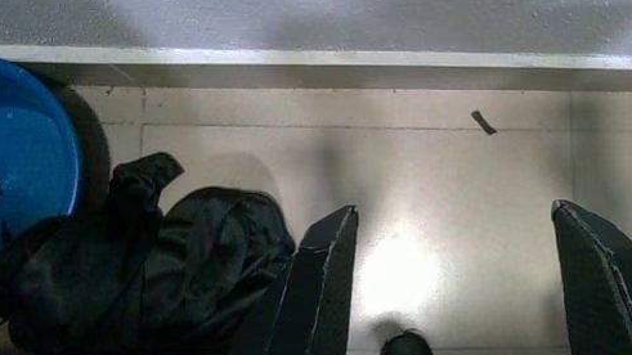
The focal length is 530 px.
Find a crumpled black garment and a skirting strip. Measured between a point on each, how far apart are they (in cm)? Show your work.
Crumpled black garment: at (143, 266), depth ≈ 59.5 cm
Skirting strip: at (386, 62), depth ≈ 60.6 cm
Offset in the image plane ≈ 36.2 cm
Depth offset = 60.6 − 59.5 = 1.1 cm
Distance = √(offset in the image plane² + depth offset²) = √(36.2² + 1.1²) = 36.2 cm
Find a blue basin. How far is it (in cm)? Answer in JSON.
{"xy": [19, 152], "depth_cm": 66.3}
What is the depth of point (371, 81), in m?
0.675
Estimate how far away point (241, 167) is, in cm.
69.1
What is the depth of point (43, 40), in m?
0.566
